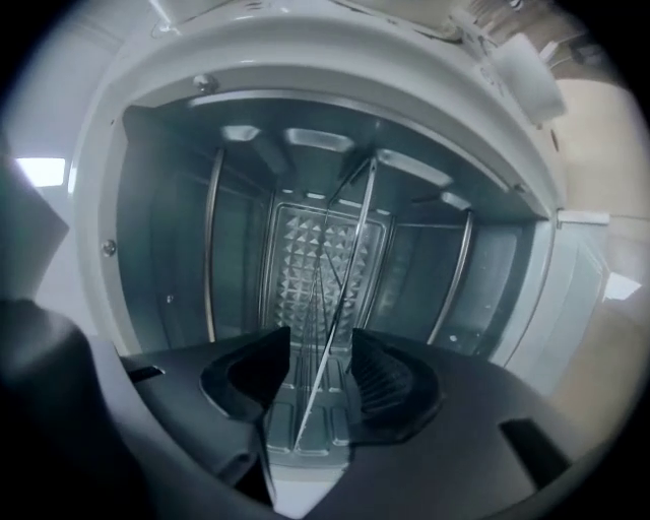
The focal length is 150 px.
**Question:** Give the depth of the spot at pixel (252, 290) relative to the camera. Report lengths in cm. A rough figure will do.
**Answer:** Depth: 24 cm.

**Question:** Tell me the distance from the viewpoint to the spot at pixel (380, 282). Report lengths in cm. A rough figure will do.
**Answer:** About 28 cm.

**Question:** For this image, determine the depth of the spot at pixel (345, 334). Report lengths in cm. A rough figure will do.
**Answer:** Its depth is about 32 cm.

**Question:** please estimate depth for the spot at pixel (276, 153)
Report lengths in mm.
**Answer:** It's roughly 76 mm from the lens.

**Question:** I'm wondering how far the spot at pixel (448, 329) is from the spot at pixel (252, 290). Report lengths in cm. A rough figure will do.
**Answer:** Looks like 27 cm.

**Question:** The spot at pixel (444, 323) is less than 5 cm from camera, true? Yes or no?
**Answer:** no

